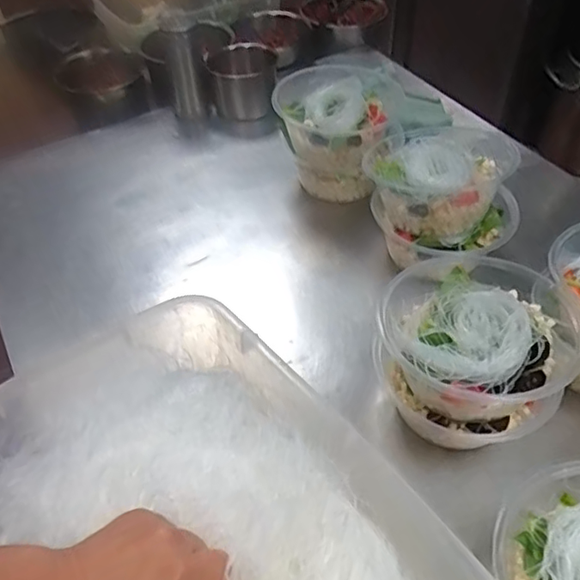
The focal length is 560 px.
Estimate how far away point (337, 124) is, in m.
0.704
